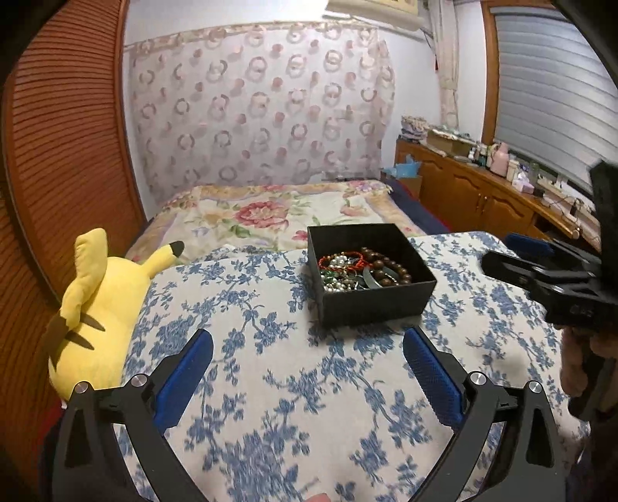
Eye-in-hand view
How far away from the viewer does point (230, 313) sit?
Around 27 centimetres.
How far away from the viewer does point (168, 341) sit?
Around 23 centimetres.
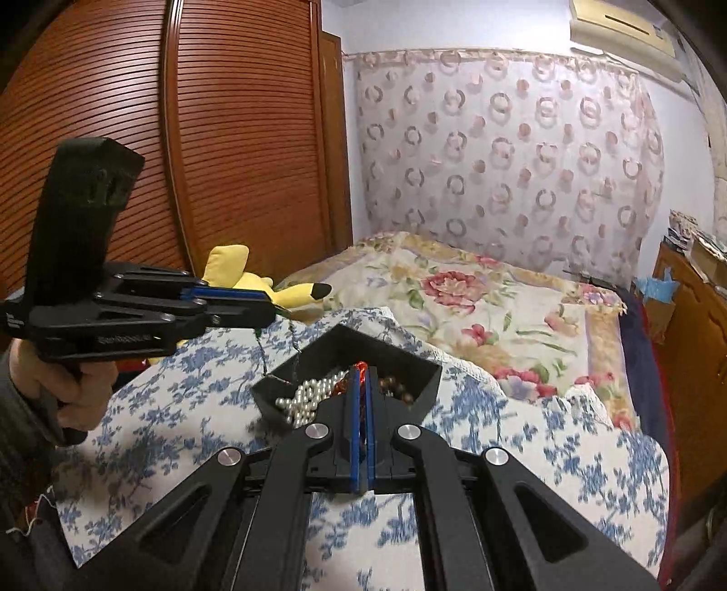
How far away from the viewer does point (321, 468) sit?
Around 7 centimetres.
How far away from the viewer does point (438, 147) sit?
Around 170 centimetres.
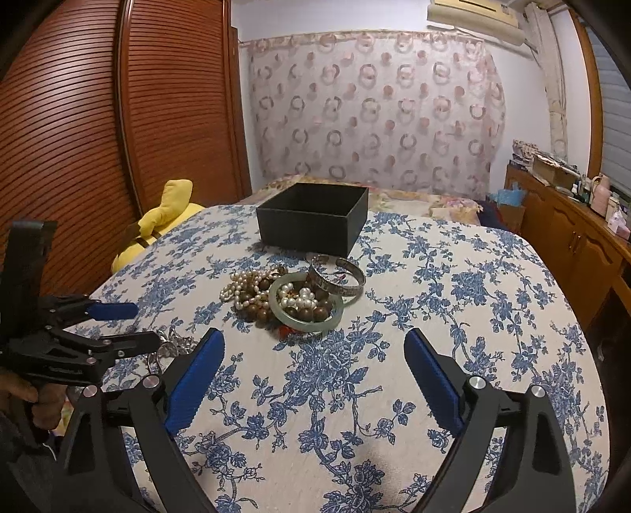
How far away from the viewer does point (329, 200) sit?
Around 40 centimetres.
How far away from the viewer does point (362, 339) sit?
Around 20 centimetres.
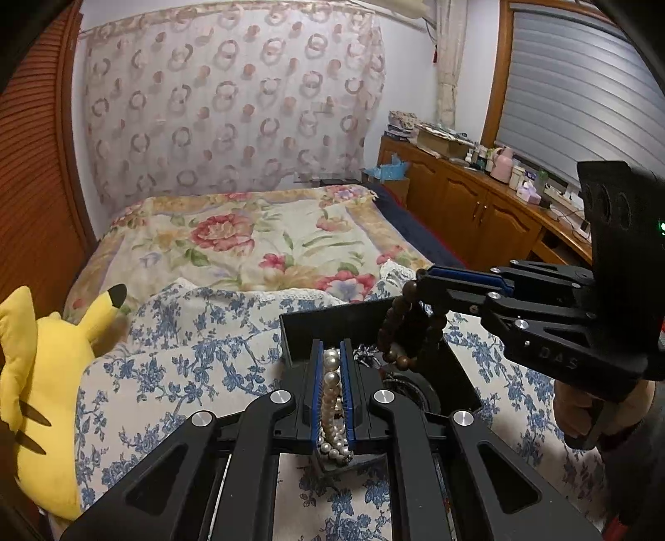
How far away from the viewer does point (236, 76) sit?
Around 122 centimetres.
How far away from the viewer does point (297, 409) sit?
Around 8 centimetres.
